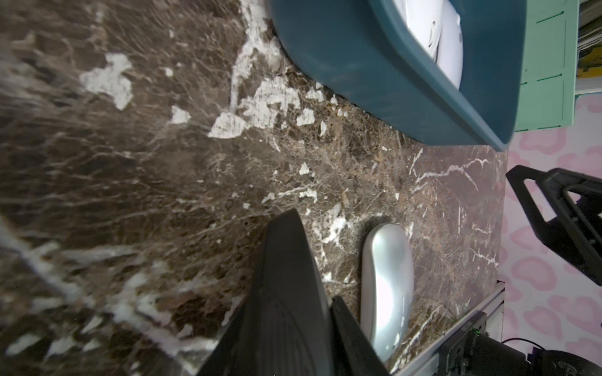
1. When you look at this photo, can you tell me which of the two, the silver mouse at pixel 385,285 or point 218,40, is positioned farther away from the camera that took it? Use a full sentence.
Of the silver mouse at pixel 385,285 and point 218,40, the more remote from the camera is the silver mouse at pixel 385,285.
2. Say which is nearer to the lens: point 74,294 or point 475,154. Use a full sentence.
Of point 74,294 and point 475,154, nearest the camera position is point 74,294.
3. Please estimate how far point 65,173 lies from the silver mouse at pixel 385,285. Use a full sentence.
The real-world distance between point 65,173 and the silver mouse at pixel 385,285 is approximately 190 mm.
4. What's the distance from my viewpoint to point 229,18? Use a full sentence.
Point 229,18 has a depth from the camera of 105 mm.
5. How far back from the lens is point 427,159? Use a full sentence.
The camera depth at point 427,159 is 240 mm.
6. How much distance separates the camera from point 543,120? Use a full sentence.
Point 543,120 sits 349 mm from the camera.
